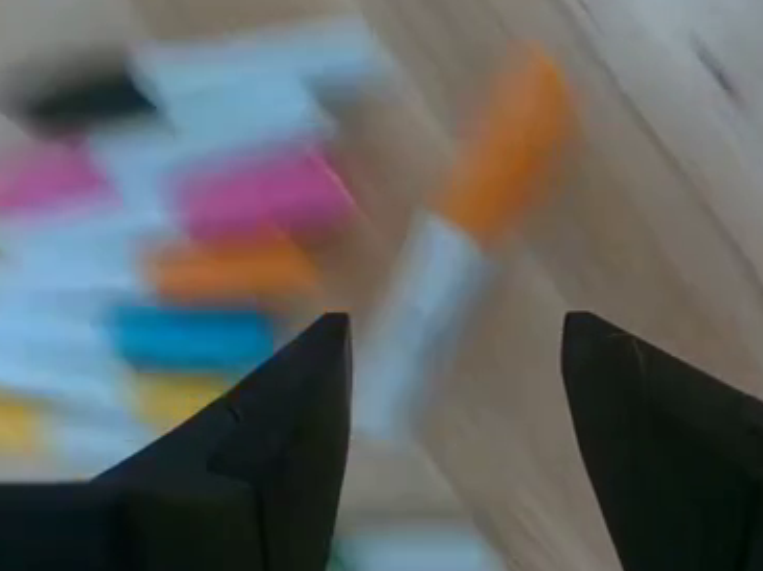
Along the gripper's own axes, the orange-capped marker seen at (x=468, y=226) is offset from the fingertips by 0.005 meters right, 0.005 meters up and 0.033 meters forward.
